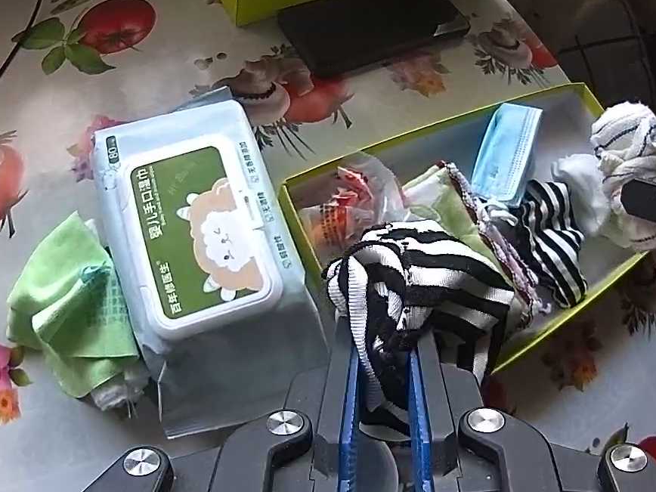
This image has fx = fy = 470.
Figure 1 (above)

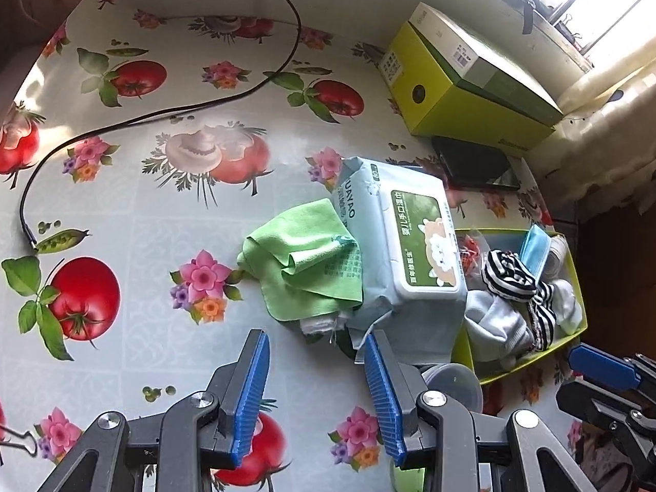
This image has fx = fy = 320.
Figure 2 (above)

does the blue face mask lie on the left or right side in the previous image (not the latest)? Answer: Right.
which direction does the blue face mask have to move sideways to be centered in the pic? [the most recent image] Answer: Left.
